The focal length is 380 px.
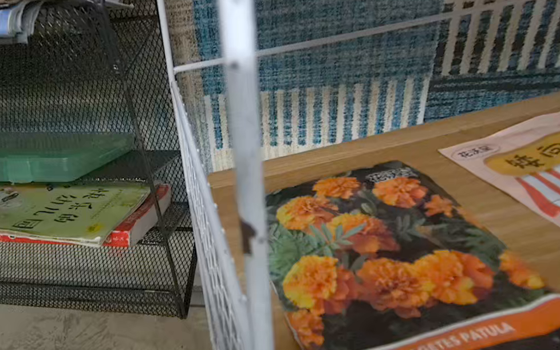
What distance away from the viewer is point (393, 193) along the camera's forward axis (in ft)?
0.75

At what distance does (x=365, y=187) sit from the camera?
0.770ft

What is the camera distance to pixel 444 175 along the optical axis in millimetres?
254

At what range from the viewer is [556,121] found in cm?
29.0

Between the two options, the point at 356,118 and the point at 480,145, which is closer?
the point at 480,145

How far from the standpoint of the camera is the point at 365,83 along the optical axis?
0.40 m

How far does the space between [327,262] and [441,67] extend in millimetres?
270

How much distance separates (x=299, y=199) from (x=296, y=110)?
0.641 feet

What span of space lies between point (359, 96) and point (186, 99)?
0.569 feet

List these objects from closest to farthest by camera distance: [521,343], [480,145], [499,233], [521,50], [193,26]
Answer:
[521,343] → [499,233] → [480,145] → [193,26] → [521,50]

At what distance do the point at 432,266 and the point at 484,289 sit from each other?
1.9 centimetres

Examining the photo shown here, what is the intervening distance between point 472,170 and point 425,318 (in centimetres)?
11.7

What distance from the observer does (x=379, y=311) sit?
0.556 ft

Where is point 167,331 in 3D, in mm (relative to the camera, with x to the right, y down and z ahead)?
(-139, 179, 451)

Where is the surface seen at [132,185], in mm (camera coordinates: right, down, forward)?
(-158, 11, 385)

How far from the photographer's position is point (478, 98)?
41.1 cm

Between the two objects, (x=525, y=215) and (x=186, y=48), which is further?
(x=186, y=48)

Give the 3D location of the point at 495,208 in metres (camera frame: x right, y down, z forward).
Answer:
(0.106, 0.016, 0.229)

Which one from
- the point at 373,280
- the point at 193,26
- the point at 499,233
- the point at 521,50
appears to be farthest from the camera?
the point at 521,50

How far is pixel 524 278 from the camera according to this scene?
0.18m

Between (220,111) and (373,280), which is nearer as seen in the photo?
(373,280)

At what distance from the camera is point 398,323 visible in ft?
0.54

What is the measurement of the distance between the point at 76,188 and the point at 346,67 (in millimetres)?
294
